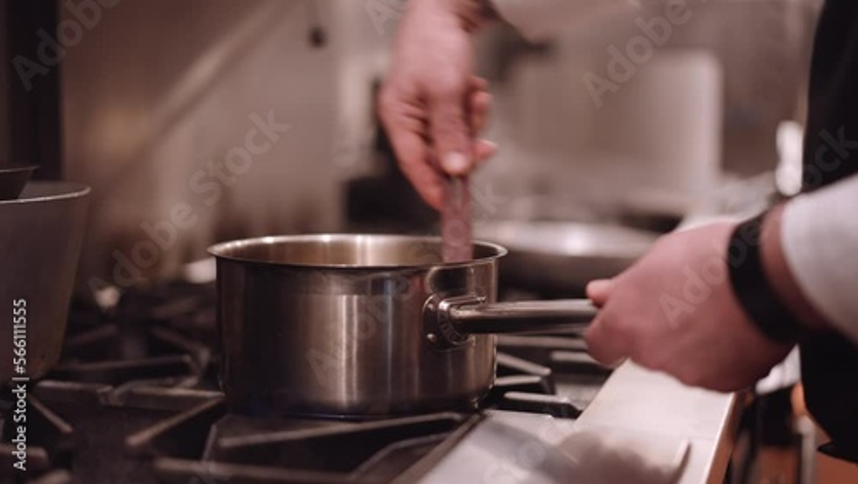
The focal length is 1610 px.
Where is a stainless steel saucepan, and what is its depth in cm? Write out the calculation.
Position in the image: (364, 325)
Opposite edges: (220, 325), (594, 314)
Apparent size = sqrt((594 - 220)**2 + (325 - 314)**2) = 374 px
True size ~ 22.7 cm
Depth = focal length * true size / apparent size = 1610 * 22.7 / 374 = 97.7 cm
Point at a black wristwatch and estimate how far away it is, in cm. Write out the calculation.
Position in the image: (757, 284)
Opposite edges: (737, 227), (781, 342)
Apparent size = sqrt((781 - 737)**2 + (342 - 227)**2) = 123 px
True size ~ 6.6 cm
Depth = focal length * true size / apparent size = 1610 * 6.6 / 123 = 86.4 cm
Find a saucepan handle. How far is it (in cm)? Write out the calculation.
Position in the image: (501, 316)
Opposite edges: (426, 321), (598, 311)
Apparent size = sqrt((598 - 426)**2 + (321 - 311)**2) = 172 px
True size ~ 10.3 cm
Depth = focal length * true size / apparent size = 1610 * 10.3 / 172 = 96.4 cm
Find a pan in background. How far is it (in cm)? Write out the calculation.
Position in the image: (563, 253)
Opposite edges: (477, 237), (651, 246)
Apparent size = sqrt((651 - 477)**2 + (246 - 237)**2) = 174 px
True size ~ 17.6 cm
Depth = focal length * true size / apparent size = 1610 * 17.6 / 174 = 162.9 cm
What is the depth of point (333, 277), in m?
0.960
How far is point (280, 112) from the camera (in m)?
1.628
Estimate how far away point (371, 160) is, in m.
2.086
